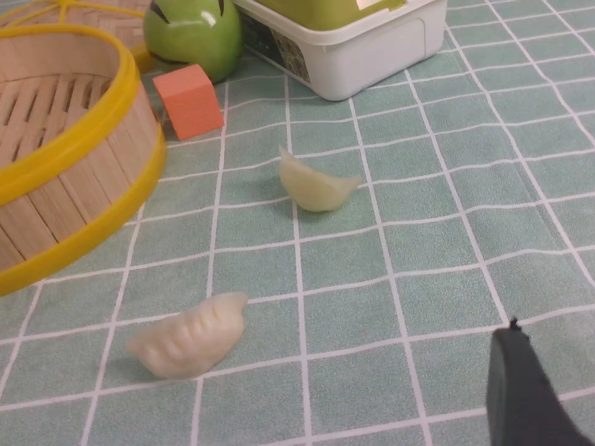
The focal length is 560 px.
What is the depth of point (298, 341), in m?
0.267
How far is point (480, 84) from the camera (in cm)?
41.2
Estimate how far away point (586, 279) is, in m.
0.271
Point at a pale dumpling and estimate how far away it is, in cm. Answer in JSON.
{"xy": [178, 347], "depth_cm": 25.2}
